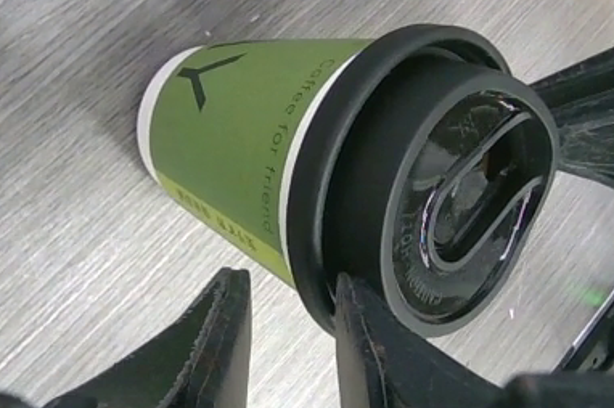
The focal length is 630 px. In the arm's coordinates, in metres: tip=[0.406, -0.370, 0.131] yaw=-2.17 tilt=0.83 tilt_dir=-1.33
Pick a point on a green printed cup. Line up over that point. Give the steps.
Green printed cup: pixel (291, 142)
Spot straight below the gripper: (291, 278)
Offset right in the picture ≈ 0.002 m
Offset up in the picture ≈ 0.033 m
Picture right, in the arm's axes = (cos(yaw), sin(yaw)) = (cos(-2.17), sin(-2.17)) = (-0.564, -0.826)
Picture up, in the arm's axes = (-sin(yaw), cos(yaw)) = (0.826, -0.564)
Move = offset right × picture right + offset up × picture up = 0.002 × (-0.564, -0.826) + 0.033 × (0.826, -0.564) = (0.026, -0.020) m
Target = tip + move = (0.406, -0.370) + (0.026, -0.020) = (0.432, -0.390) m
Distance to move = √(0.026² + (-0.020)²) = 0.033 m
Lined up before the move (within 0.02 m)? 0.033 ≥ 0.02, so no
